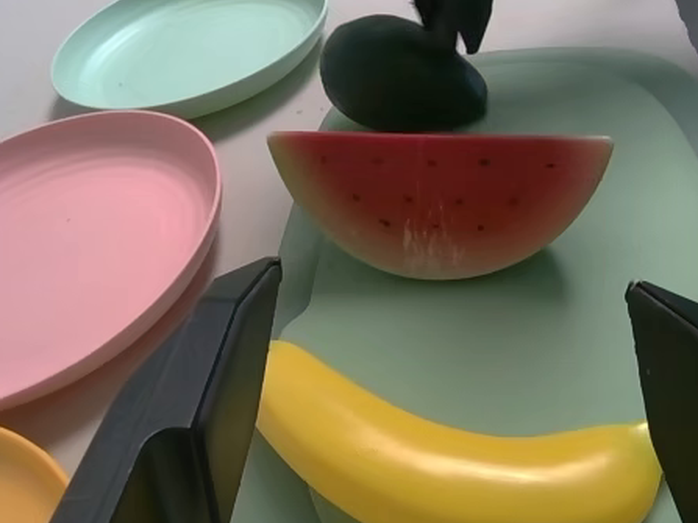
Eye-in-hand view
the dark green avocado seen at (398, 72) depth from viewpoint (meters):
0.311
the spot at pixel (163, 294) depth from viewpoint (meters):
0.271
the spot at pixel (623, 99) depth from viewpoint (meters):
0.325
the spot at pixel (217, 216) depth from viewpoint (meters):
0.305
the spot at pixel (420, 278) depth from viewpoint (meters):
0.267
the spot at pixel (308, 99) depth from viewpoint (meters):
0.394
